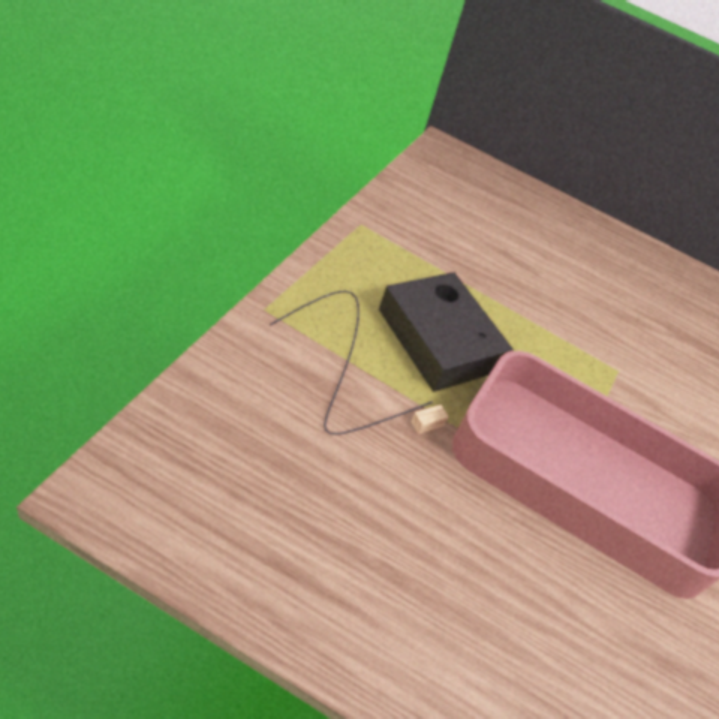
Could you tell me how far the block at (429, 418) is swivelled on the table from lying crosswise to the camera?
26°

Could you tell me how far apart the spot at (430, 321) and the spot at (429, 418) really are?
6 inches

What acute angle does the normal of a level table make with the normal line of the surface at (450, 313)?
0°

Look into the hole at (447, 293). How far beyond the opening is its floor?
1 inch

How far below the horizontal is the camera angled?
47°

